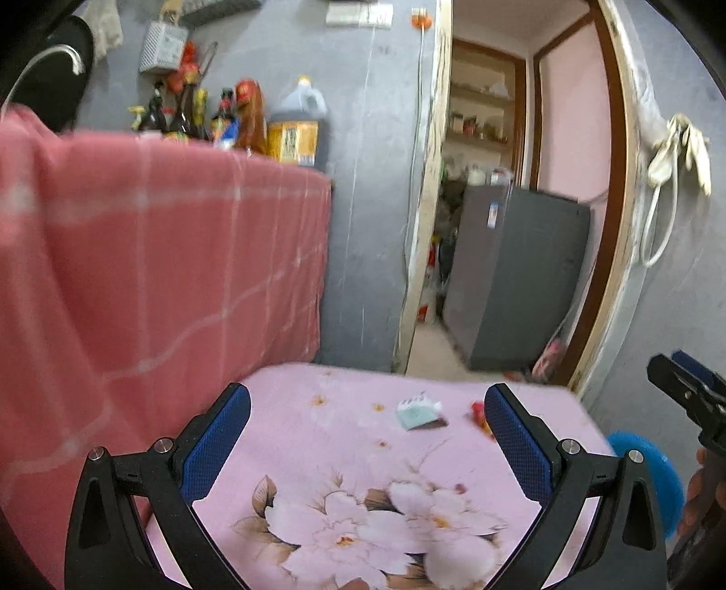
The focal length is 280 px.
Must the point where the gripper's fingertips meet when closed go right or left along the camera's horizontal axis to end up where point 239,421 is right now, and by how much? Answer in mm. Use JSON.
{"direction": "left", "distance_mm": 48}

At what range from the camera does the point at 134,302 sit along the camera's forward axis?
0.383 feet

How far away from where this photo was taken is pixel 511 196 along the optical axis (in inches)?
35.34

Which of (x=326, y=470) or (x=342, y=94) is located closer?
(x=326, y=470)

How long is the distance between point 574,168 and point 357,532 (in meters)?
1.675

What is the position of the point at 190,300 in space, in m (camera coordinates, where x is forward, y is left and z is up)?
(0.178, 0.129, 0.004)

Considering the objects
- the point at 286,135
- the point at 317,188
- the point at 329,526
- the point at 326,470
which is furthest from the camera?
the point at 286,135

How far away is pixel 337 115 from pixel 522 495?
0.745m

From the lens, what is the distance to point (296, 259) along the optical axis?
1.362 ft

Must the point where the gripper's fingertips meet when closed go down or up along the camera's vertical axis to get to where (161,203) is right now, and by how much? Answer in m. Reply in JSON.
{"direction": "up", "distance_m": 0.093}

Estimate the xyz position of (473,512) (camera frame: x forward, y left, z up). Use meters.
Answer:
(0.161, -0.085, -0.161)

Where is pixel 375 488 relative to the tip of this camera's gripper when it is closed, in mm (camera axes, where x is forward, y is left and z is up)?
(55, -9, -109)

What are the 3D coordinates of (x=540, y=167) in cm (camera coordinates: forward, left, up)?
(138.4, -114.4, 90.2)

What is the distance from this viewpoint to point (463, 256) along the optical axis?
1.331 m

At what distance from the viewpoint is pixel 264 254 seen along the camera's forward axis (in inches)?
11.57

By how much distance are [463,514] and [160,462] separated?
20.5 cm

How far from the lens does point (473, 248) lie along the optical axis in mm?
1232

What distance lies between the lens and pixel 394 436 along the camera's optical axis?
0.816 feet

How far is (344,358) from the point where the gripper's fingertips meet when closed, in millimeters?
664

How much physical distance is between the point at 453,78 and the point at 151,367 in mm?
2264

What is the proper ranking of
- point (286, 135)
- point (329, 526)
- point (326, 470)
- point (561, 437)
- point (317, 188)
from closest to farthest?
point (329, 526)
point (326, 470)
point (561, 437)
point (317, 188)
point (286, 135)

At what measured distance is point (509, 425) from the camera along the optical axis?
0.081 m

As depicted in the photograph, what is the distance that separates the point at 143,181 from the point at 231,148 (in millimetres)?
458

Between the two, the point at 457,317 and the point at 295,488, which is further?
the point at 457,317

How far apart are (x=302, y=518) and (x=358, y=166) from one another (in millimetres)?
648

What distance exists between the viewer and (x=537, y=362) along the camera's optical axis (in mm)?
1131

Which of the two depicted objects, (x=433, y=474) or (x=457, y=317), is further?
(x=457, y=317)
